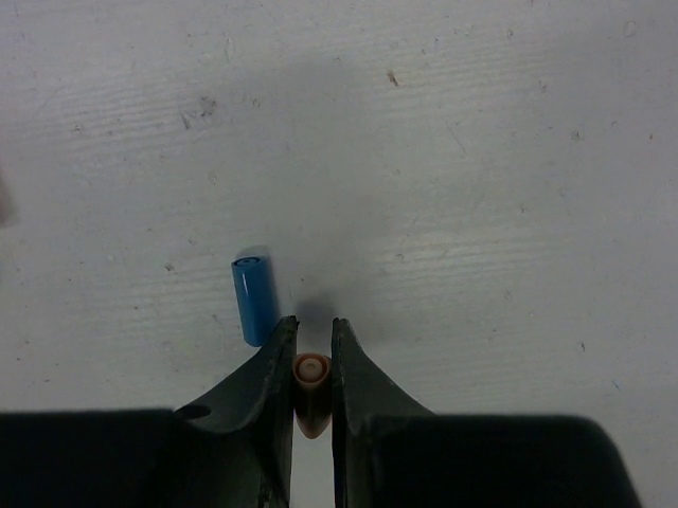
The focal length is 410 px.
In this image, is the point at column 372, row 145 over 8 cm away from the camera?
Yes.
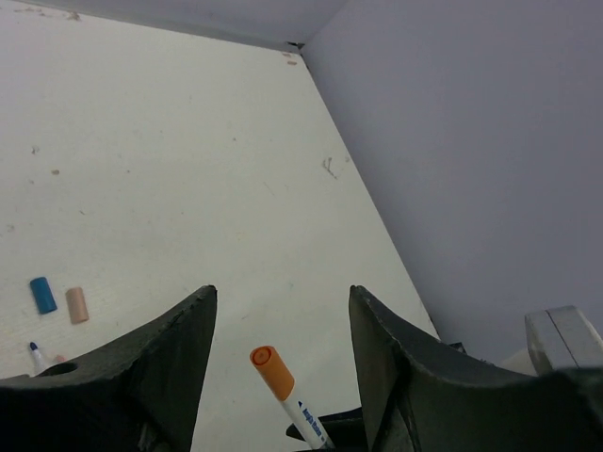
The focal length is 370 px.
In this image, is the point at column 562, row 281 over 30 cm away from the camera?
Yes.
